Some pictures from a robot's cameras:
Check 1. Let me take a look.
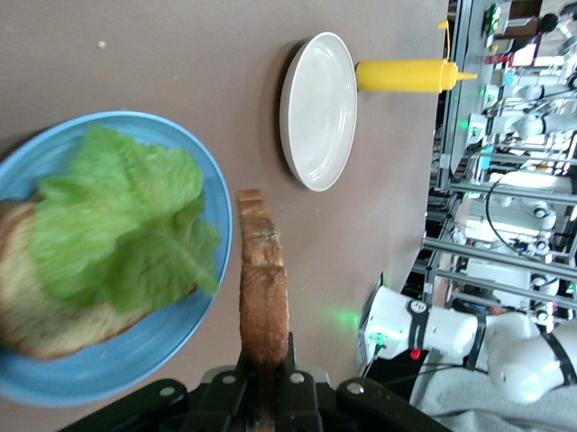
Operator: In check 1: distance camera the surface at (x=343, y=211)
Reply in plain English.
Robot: The distance from the camera to the surface at (x=343, y=211) is 65.4 cm.
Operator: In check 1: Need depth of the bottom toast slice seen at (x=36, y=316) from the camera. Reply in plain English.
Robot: The bottom toast slice seen at (x=36, y=316) has a depth from the camera of 19.7 cm.
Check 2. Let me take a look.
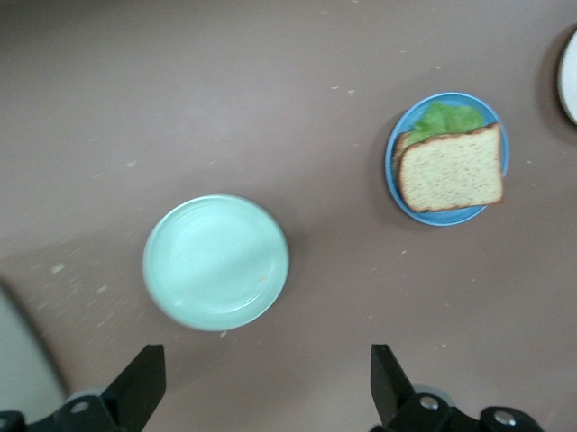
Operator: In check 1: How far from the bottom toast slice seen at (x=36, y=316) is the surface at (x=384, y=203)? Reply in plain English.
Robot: Going straight from the surface at (x=384, y=203) to the bottom toast slice seen at (x=36, y=316) covers 79.9 cm.
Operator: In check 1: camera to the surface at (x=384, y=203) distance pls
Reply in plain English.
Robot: The camera sees the surface at (x=384, y=203) at a depth of 89.2 cm.
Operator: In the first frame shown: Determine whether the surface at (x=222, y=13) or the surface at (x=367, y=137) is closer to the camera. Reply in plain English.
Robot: Of the surface at (x=222, y=13) and the surface at (x=367, y=137), the shallower in depth is the surface at (x=222, y=13).
